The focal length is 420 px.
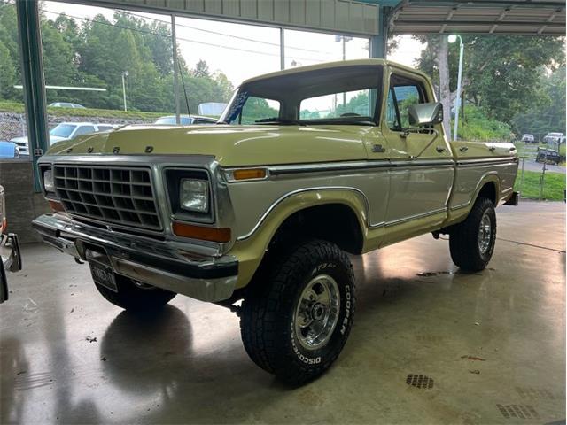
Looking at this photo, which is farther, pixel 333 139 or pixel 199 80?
pixel 199 80

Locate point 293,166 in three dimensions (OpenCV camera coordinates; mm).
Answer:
(54, -247, 2225)

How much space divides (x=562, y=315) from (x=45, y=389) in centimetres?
385

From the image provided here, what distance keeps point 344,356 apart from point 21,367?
6.84ft

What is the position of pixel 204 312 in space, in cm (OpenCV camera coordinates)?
(-67, 85, 353)

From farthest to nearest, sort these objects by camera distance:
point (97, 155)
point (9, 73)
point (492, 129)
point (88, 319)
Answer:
point (492, 129) > point (9, 73) > point (88, 319) > point (97, 155)

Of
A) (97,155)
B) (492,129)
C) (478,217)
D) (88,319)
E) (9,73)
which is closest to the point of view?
(97,155)

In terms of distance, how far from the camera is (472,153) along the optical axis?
4.13m

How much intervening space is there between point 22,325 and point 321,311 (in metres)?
2.42

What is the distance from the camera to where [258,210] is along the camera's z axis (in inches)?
80.7

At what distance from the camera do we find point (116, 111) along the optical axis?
22.9ft

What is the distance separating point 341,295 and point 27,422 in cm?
185

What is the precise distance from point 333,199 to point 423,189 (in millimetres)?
1293

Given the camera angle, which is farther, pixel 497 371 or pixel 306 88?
pixel 306 88

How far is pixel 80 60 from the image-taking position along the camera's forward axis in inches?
265

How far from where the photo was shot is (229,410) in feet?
7.33

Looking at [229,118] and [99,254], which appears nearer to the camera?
[99,254]

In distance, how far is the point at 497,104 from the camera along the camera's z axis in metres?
15.9

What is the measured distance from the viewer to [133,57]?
7.12 m

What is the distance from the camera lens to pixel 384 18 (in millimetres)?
8875

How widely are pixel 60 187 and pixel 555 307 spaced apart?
4046 millimetres

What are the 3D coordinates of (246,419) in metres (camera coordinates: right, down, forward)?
(-0.19, 1.07, 2.16)

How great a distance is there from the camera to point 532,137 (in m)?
16.9
